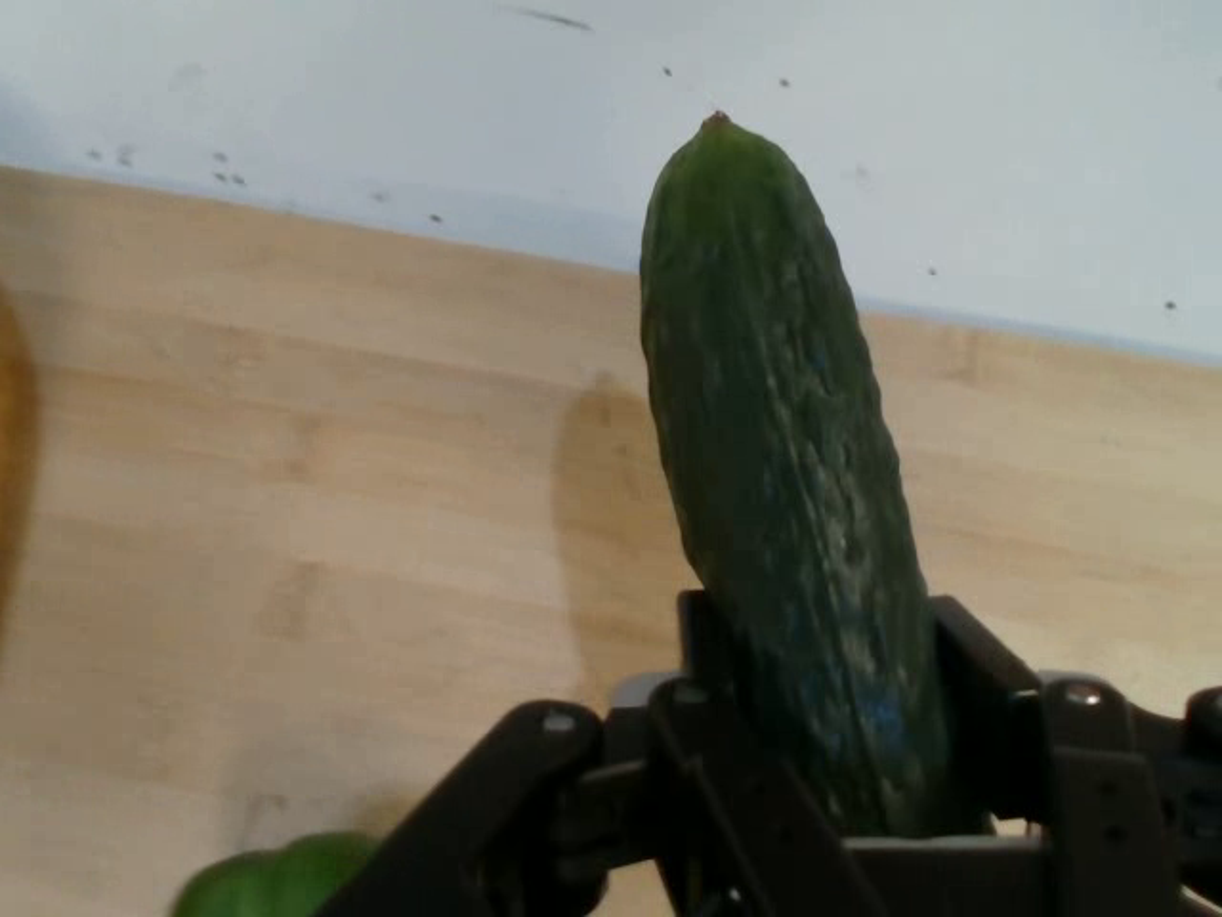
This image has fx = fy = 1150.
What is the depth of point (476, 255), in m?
0.40
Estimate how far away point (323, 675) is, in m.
0.35
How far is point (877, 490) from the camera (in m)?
0.16
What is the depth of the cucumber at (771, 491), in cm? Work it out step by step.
True size ≈ 3.2 cm
Endpoints: (677, 516), (899, 459)
Size in pixels = √((899 - 677)² + (516 - 459)²) = 229 px
Distance from the camera = focal length · true size / size in pixels = 1150 · 3.2 / 229 = 16.1 cm
